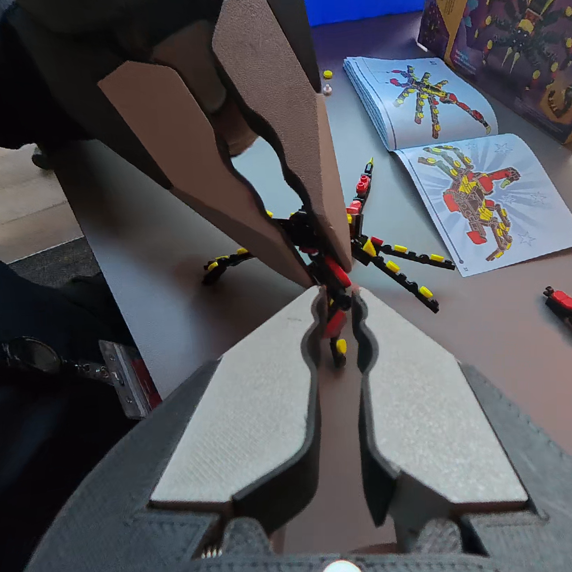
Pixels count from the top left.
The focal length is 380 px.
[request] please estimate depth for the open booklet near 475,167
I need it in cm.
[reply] 29.1
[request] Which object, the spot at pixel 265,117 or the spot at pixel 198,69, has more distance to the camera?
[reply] spot at pixel 198,69
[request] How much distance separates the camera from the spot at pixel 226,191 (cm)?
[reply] 14.5
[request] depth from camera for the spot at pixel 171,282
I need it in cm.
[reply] 25.6
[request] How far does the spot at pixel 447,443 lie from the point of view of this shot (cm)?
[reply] 6.7
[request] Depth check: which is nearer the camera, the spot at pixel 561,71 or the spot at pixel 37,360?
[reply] spot at pixel 37,360
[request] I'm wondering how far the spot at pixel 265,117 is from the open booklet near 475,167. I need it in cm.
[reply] 21.7
